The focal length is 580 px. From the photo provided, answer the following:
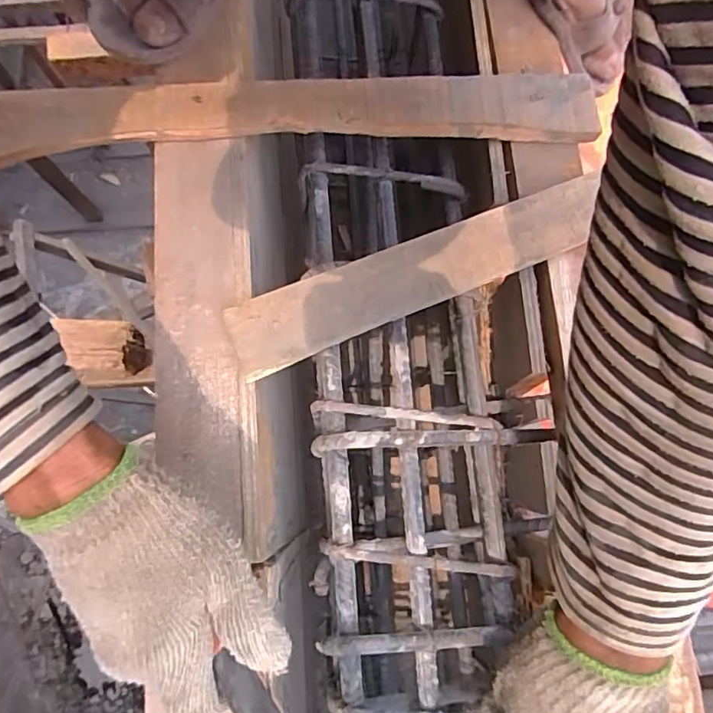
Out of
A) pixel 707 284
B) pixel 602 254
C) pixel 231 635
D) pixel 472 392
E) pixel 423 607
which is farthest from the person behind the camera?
pixel 472 392

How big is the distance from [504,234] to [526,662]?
0.923ft

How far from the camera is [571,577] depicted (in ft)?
0.957

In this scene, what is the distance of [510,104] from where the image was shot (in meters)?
0.454

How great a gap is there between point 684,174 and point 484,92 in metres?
0.324

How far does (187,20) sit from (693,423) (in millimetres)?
453

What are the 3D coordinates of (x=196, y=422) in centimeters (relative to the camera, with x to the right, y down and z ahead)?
(-11.1, 4.5, 40.9)

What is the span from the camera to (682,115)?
0.163 metres

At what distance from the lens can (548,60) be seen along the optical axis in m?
0.482

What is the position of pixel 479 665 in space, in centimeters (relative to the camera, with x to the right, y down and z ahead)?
(12.0, 29.6, 56.4)

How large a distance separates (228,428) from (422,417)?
5.72 inches

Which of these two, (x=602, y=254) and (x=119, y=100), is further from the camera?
(x=119, y=100)

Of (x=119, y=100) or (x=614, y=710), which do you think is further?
(x=119, y=100)

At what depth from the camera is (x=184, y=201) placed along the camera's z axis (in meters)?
0.441

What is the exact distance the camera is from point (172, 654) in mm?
268

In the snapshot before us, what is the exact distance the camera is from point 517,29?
1.623ft

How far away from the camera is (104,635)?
270mm

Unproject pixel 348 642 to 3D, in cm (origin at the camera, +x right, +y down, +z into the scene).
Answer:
(-0.5, 19.5, 40.2)

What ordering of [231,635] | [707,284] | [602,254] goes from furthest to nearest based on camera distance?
1. [231,635]
2. [602,254]
3. [707,284]

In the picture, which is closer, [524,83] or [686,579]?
[686,579]

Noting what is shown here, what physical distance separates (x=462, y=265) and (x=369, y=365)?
0.632 ft

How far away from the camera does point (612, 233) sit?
8.65 inches

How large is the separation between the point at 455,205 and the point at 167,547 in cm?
36.5
